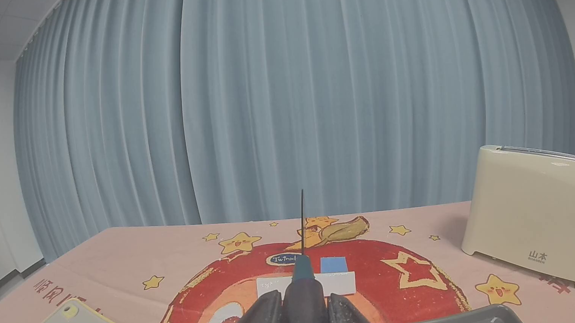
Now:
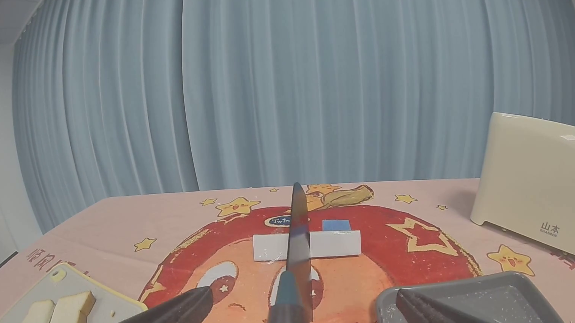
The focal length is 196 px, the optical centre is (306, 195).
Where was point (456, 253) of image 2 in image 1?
[445, 287]
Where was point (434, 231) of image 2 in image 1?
[426, 265]
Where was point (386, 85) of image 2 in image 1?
[380, 110]
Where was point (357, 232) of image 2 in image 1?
[353, 272]
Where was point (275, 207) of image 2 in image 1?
[275, 244]
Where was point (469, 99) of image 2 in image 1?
[461, 118]
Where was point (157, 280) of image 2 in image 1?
[168, 320]
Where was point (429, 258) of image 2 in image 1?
[419, 294]
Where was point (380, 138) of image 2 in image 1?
[376, 162]
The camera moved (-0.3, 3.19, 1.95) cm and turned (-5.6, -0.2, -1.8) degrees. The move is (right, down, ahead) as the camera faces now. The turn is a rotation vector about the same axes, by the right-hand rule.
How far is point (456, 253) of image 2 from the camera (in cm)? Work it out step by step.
Same point in image 1: (445, 287)
Lens distortion: too large to triangulate
Estimated depth ≈ 18.5 cm
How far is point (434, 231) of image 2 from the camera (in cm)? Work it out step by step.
Same point in image 1: (426, 265)
Lens distortion: too large to triangulate
Estimated depth ≈ 22.9 cm
